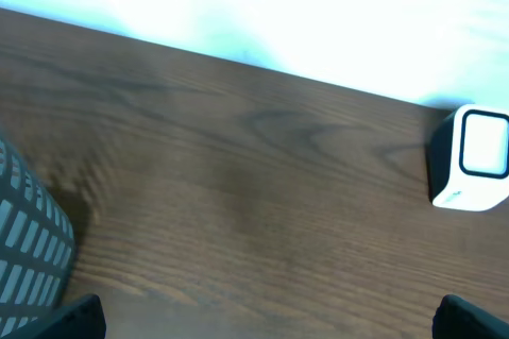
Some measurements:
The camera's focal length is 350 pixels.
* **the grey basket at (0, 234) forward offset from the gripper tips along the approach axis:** 119 mm.
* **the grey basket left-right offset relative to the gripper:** Left by 177 mm.
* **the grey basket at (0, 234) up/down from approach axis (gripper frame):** Down by 53 mm.
